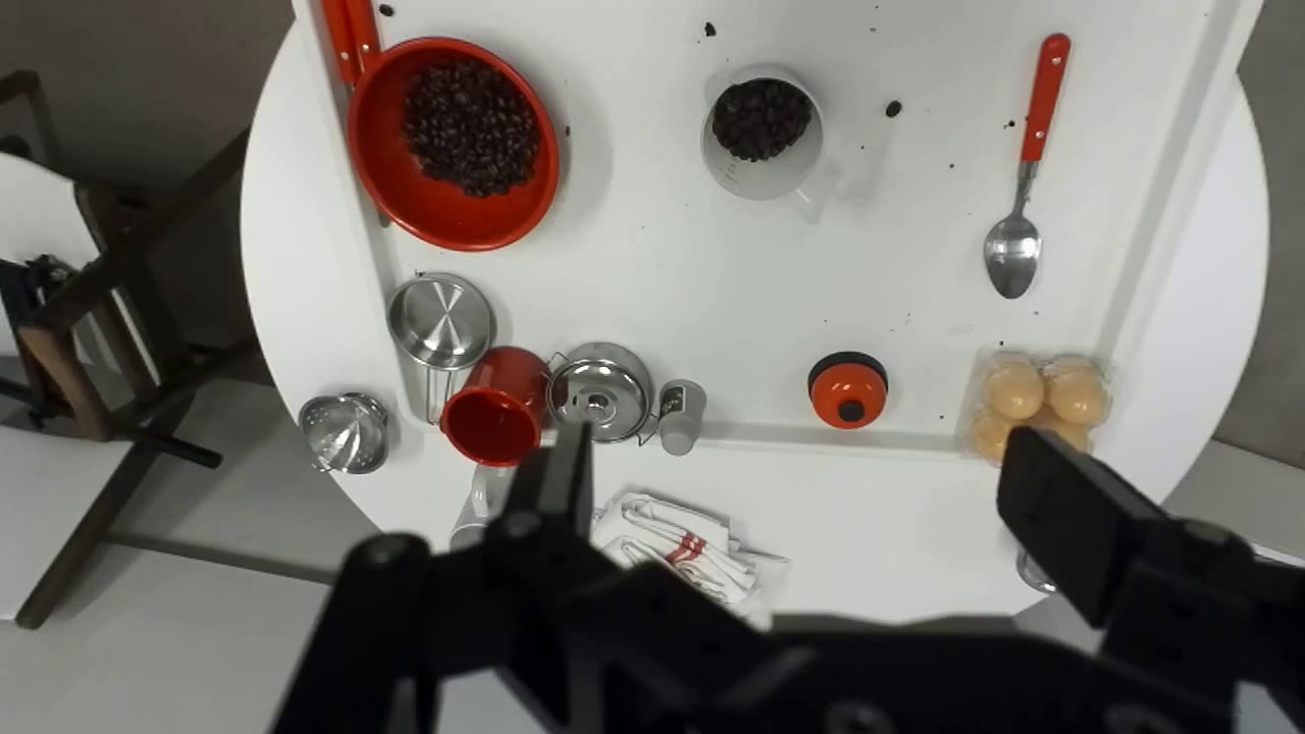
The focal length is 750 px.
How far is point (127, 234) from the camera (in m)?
1.185
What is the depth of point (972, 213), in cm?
59.4
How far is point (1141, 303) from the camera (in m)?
0.596
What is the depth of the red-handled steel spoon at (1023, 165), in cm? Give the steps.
Real size ~ 18.7 cm
Edges: (1005, 296), (1041, 48)
Size in the image = sqrt((1041 - 1005)**2 + (296 - 48)**2) = 251 px
Depth = focal length * real size / size in the image = 750 * 18.7 / 251 = 55.9 cm
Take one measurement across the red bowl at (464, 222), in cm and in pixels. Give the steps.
Real size ~ 16.9 cm
Edges: (362, 78), (545, 211)
Size in the image = sqrt((545 - 362)**2 + (211 - 78)**2) = 226 px
